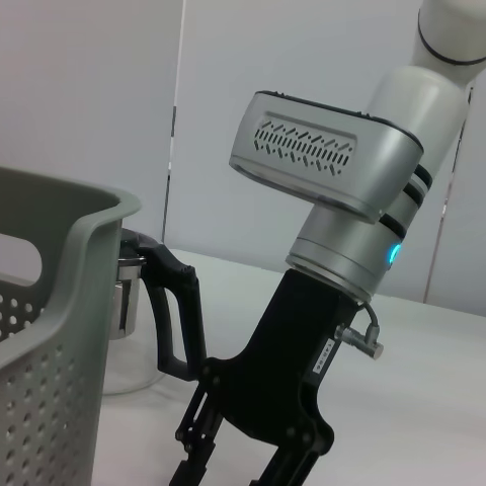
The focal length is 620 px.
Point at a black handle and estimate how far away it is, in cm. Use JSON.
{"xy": [163, 272], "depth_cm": 47.5}
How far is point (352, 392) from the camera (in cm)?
56.2
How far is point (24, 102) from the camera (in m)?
0.568
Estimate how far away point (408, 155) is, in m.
0.301
